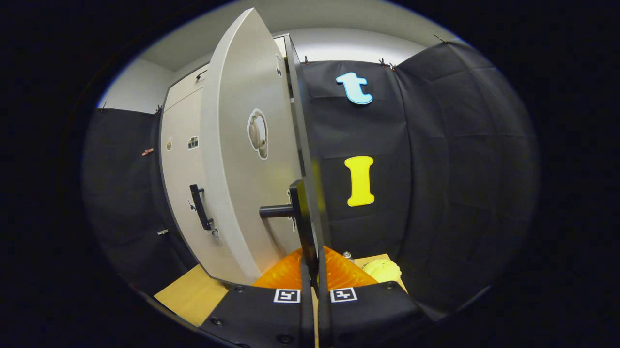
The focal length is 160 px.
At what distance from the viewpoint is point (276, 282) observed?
75 mm

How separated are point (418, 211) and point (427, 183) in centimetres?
17.6

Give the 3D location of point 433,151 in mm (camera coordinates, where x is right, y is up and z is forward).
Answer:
(654, 159, 627)

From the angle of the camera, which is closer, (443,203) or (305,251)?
(305,251)

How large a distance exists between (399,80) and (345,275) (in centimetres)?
98.1

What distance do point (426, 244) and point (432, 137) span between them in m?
0.72

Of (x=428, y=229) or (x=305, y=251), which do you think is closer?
(x=305, y=251)

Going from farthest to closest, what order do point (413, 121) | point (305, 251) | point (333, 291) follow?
point (413, 121) → point (305, 251) → point (333, 291)

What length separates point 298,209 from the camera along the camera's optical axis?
0.315 ft

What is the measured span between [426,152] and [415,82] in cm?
48.0

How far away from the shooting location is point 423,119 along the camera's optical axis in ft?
2.01

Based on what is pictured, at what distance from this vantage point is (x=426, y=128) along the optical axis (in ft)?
2.02

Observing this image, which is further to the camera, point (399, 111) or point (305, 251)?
point (399, 111)

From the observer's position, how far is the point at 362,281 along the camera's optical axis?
0.243 feet

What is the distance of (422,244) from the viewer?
688 millimetres

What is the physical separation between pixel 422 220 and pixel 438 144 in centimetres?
48.7

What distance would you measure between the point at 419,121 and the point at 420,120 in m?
0.01

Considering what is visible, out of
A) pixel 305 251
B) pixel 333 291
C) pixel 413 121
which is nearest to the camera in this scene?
pixel 333 291

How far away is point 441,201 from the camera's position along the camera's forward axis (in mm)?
650

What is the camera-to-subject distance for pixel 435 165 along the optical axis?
63.5 cm

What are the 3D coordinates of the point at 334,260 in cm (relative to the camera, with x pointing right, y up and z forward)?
(1.8, -7.3, 10.3)

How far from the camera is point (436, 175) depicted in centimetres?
64.1

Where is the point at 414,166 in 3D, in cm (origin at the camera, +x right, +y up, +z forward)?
(50.9, 6.6, 64.2)
